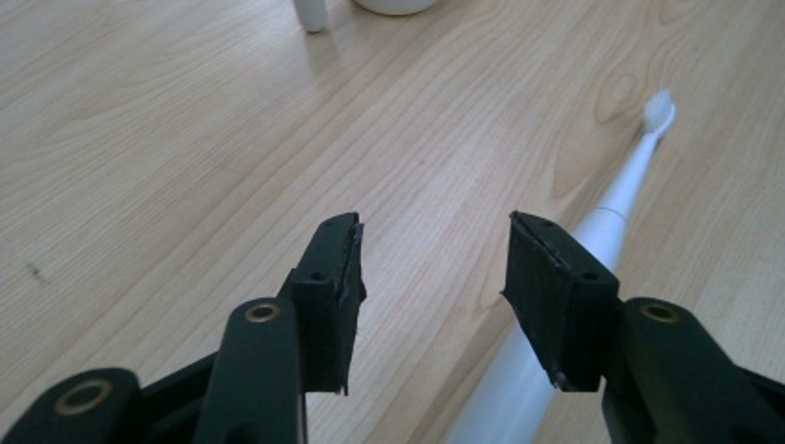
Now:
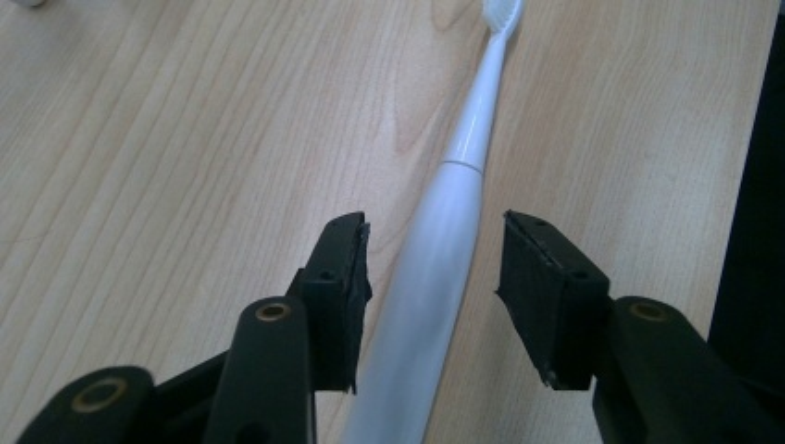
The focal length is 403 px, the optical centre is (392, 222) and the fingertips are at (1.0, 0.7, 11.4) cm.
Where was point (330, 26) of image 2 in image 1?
[516, 98]
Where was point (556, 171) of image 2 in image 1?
[679, 247]
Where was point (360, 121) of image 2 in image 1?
[527, 166]
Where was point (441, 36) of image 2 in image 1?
[599, 127]
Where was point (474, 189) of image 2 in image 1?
[619, 234]
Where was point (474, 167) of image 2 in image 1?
[623, 216]
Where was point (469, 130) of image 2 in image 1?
[620, 191]
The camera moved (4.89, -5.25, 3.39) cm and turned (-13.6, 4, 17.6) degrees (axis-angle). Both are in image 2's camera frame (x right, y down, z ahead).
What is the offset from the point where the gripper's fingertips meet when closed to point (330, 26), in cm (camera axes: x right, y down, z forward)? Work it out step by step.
Same point in image 1: (516, 98)
Lens distortion: small
With the camera's turn undone = (516, 98) rotated by (13.6, -4, -17.6) degrees = (436, -45)
Shift in x = 436 - 330 = 106 px
Pixels from centre = 436 - 392 = 44 px
Depth = (focal length * move right - pixels from centre * move ahead) / shift = (403 * 4.89 - 44 * 3.39) / 106 = (1970.67 - 149.16) / 106 = 1821.51 / 106 = 17.2 cm
Right of the camera = (x - centre x) * depth / focal length = (330 - 392) * 17.2 / 403 = -2.6 cm
Down from the camera = (y - centre y) * depth / focal length = (26 - 222) * 17.2 / 403 = -8.4 cm
Offset = (right, down, depth) - fingertips = (-2.6, -8.4, 17.2) - (1.0, 0.7, 11.4) = (-3.6, -9.1, 5.8) cm
Between the fingers? no
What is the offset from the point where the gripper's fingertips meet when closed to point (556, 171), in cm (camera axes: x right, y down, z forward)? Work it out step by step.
Same point in image 1: (679, 247)
Lens distortion: small
With the camera's turn undone = (679, 247) rotated by (13.6, -4, -17.6) degrees = (629, 69)
Shift in y = 69 - 171 = -102 px
Pixels from centre = 69 - 222 = -153 px
Depth = (focal length * move down - pixels from centre * move ahead) / shift = (403 * (-5.25) - (-153) * 3.39) / (-102) = (-2115.75 - (-518.67)) / (-102) = -1597.08 / (-102) = 15.7 cm
Right of the camera = (x - centre x) * depth / focal length = (556 - 392) * 15.7 / 403 = 6.4 cm
Down from the camera = (y - centre y) * depth / focal length = (171 - 222) * 15.7 / 403 = -2.0 cm
Offset = (right, down, depth) - fingertips = (6.4, -2.0, 15.7) - (1.0, 0.7, 11.4) = (5.4, -2.7, 4.3) cm
Between the fingers? no
